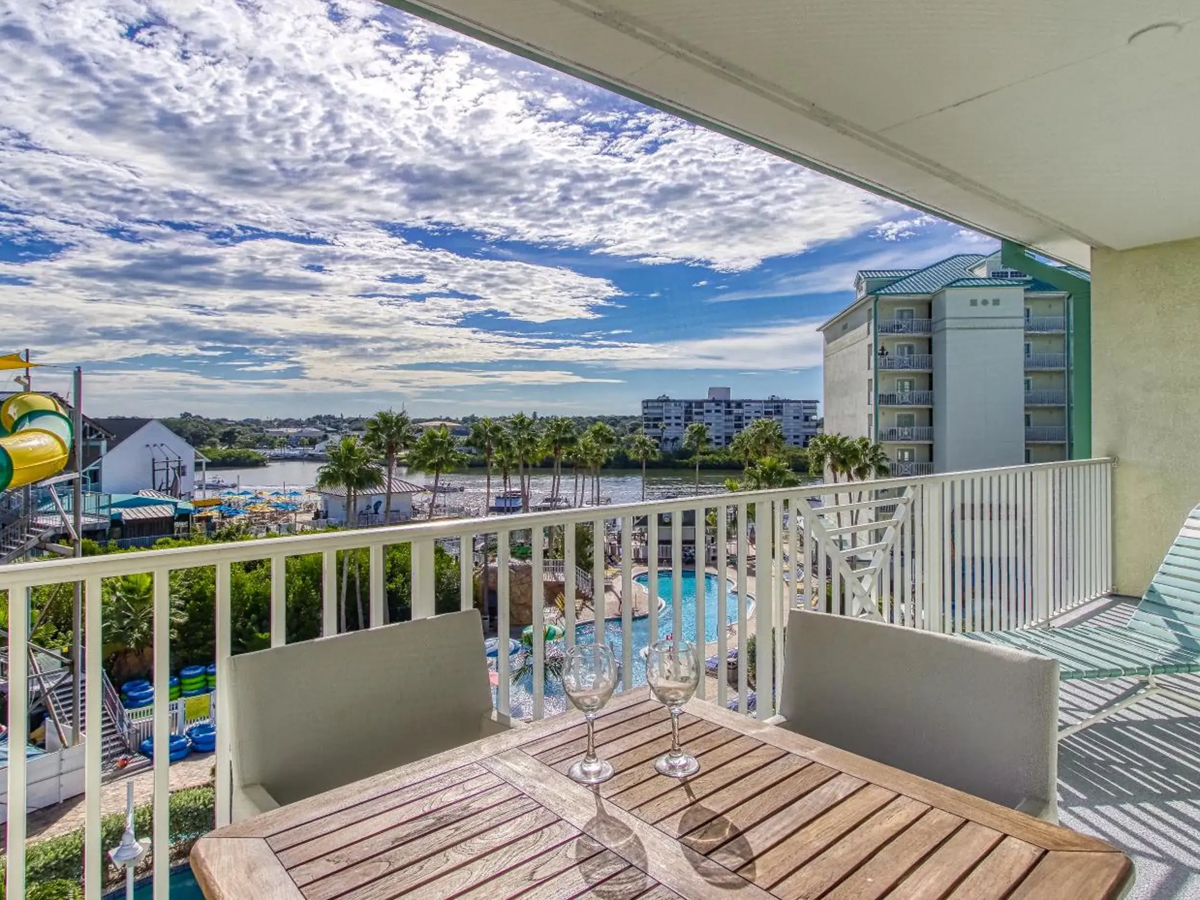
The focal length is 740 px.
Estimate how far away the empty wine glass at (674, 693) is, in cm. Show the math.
Opposite edges: (670, 636), (670, 777)
True span ≈ 25.3 cm
Span in pixels = 777 - 636 = 141 px
Depth = focal length · true span / span in pixels = 740 · 25.3 / 141 = 132.8 cm
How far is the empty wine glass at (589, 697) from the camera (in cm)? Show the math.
Opposite edges: (590, 643), (590, 785)
True span ≈ 25.2 cm
Span in pixels = 785 - 643 = 142 px
Depth = focal length · true span / span in pixels = 740 · 25.2 / 142 = 131.3 cm
